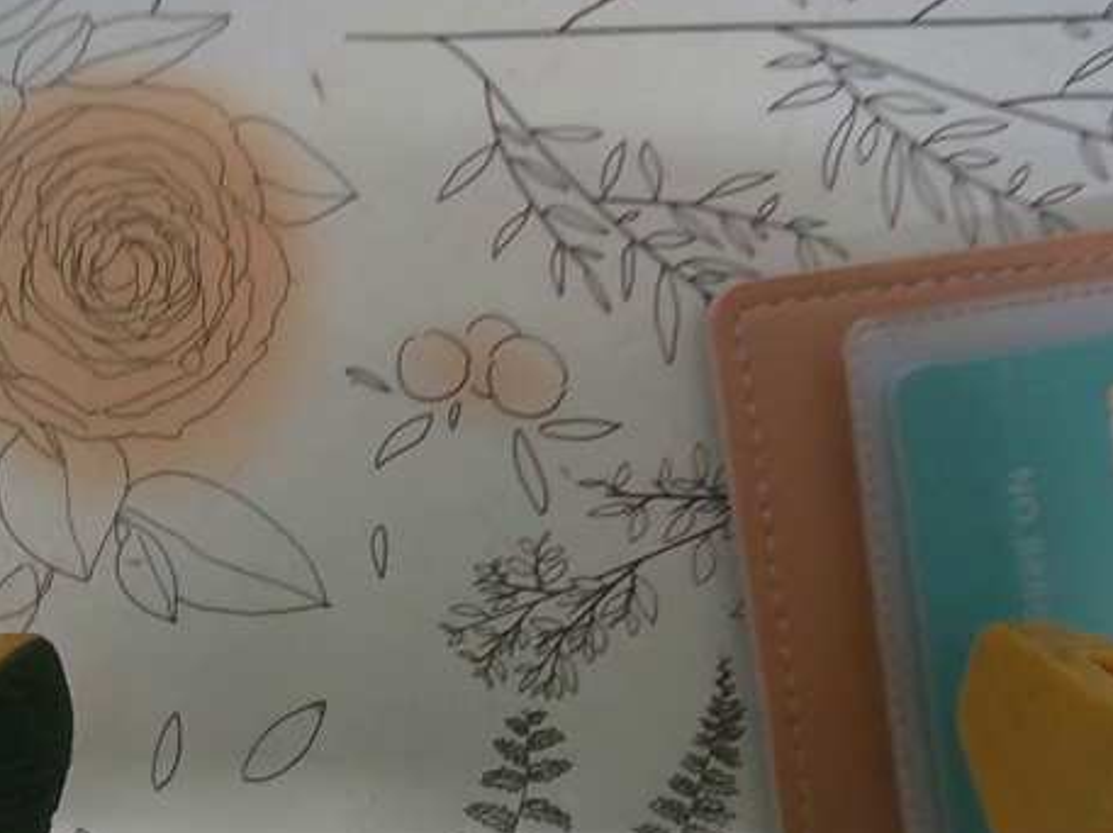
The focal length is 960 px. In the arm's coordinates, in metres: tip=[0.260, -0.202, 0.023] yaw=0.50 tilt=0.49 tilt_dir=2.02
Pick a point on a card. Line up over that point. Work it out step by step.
Card: at (1111, 517)
Spot straight below the gripper: (507, 633)
Offset right in the picture: about 0.064 m
Offset up in the picture: about 0.013 m
Picture right, in the arm's axes = (cos(yaw), sin(yaw)) = (cos(0.50), sin(0.50)) = (0.878, 0.479)
Picture up, in the arm's axes = (-sin(yaw), cos(yaw)) = (-0.479, 0.878)
Move = offset right * picture right + offset up * picture up = 0.064 * (0.878, 0.479) + 0.013 * (-0.479, 0.878) = (0.050, 0.042) m
Goal = tip + move = (0.260, -0.202) + (0.050, 0.042) = (0.310, -0.160) m
Length of the move = sqrt(0.050^2 + 0.042^2) = 0.065 m
Lined up before moving (within 0.02 m)? 0.065 >= 0.02, so no
